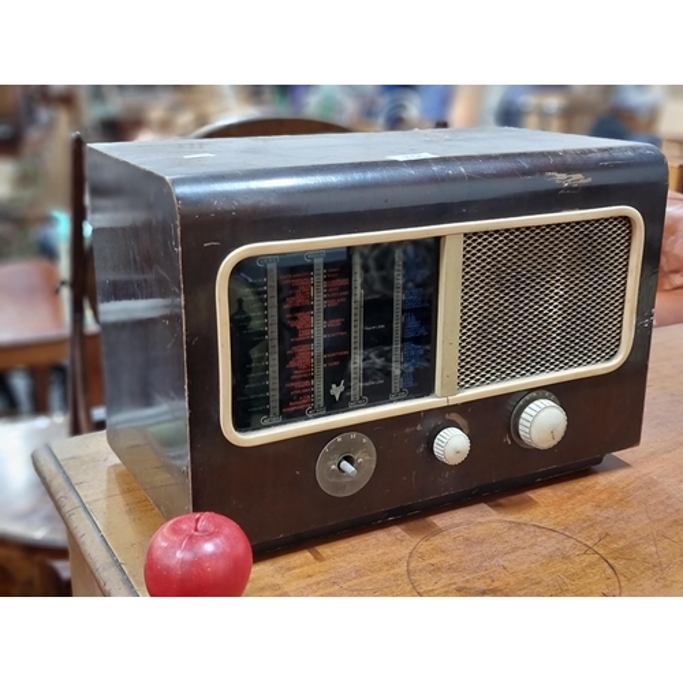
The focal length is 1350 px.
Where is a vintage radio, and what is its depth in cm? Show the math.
Position in the image: (370, 317)
Opposite edges: (104, 342), (653, 288)
Size in the image = sqrt((653 - 104)**2 + (342 - 288)**2) = 552 px
Real size ~ 44.3 cm
Distance = focal length * real size / size in the image = 1350 * 44.3 / 552 = 108.3 cm
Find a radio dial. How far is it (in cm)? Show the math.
Position in the image: (542, 424)
Opposite edges: (530, 447), (553, 402)
Size in the image = sqrt((553 - 530)**2 + (447 - 402)**2) = 51 px
Real size ~ 4.3 cm
Distance = focal length * real size / size in the image = 1350 * 4.3 / 51 = 113.8 cm
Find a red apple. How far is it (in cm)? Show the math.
Position in the image: (198, 558)
Opposite edges: (145, 564), (250, 551)
Size in the image = sqrt((250 - 145)**2 + (564 - 551)**2) = 106 px
Real size ~ 7.4 cm
Distance = focal length * real size / size in the image = 1350 * 7.4 / 106 = 94.2 cm
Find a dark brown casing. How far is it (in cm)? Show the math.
Position in the image: (317, 198)
Opposite edges: (104, 338), (657, 264)
Size in the image = sqrt((657 - 104)**2 + (338 - 264)**2) = 558 px
Real size ~ 44.4 cm
Distance = focal length * real size / size in the image = 1350 * 44.4 / 558 = 107.4 cm
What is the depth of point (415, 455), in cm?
111.8
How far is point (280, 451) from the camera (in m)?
1.05
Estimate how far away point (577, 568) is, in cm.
107.6
